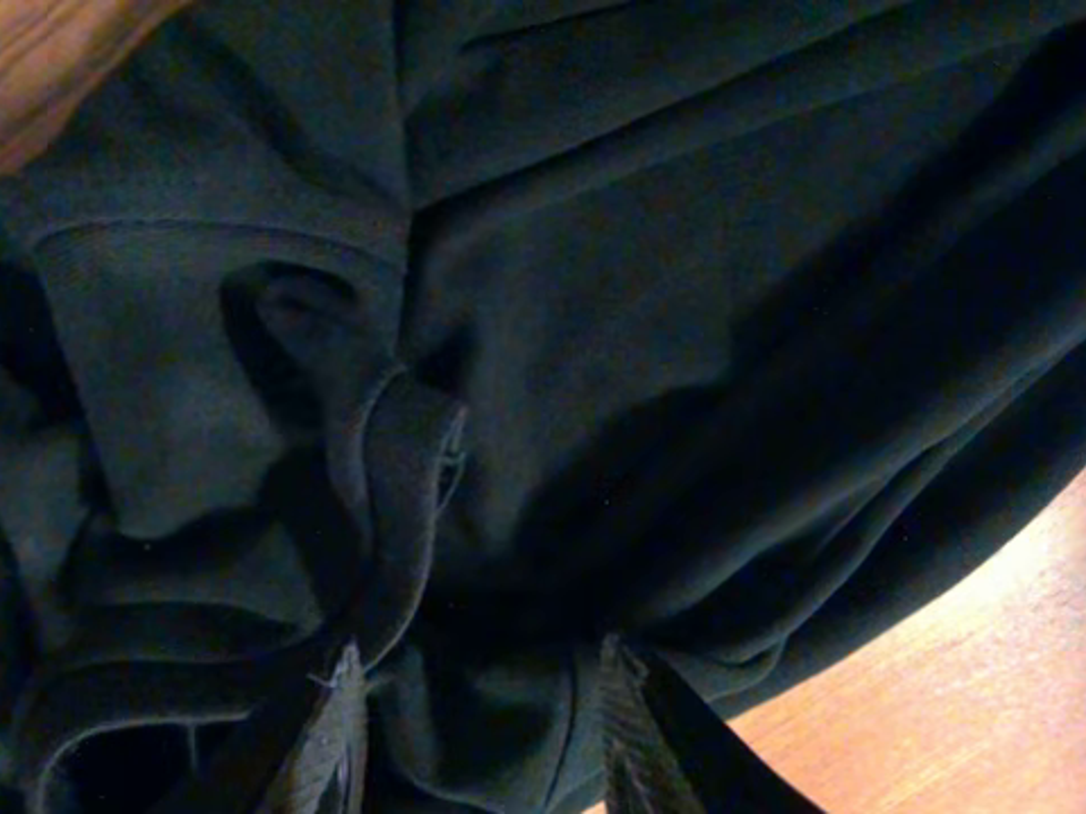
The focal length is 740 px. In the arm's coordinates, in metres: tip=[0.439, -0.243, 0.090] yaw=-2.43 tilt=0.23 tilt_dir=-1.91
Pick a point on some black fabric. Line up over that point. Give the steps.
Black fabric: pixel (774, 245)
Going straight down, the gripper lands at: (437, 511)
Offset right in the image: about 0.090 m
Offset up in the image: about 0.042 m
Image right, in the arm's axes = (cos(yaw), sin(yaw)) = (cos(-2.43), sin(-2.43)) = (-0.757, -0.653)
Image up, in the arm's axes = (-sin(yaw), cos(yaw)) = (0.653, -0.757)
Move = offset right * image right + offset up * image up = 0.090 * (-0.757, -0.653) + 0.042 * (0.653, -0.757) = (-0.041, -0.091) m
New position = tip + move = (0.439, -0.243) + (-0.041, -0.091) = (0.398, -0.334) m
Length of the move = sqrt((-0.041)^2 + (-0.091)^2) = 0.100 m
Lined up to begin with (within 0.02 m)? 0.100 >= 0.02, so no
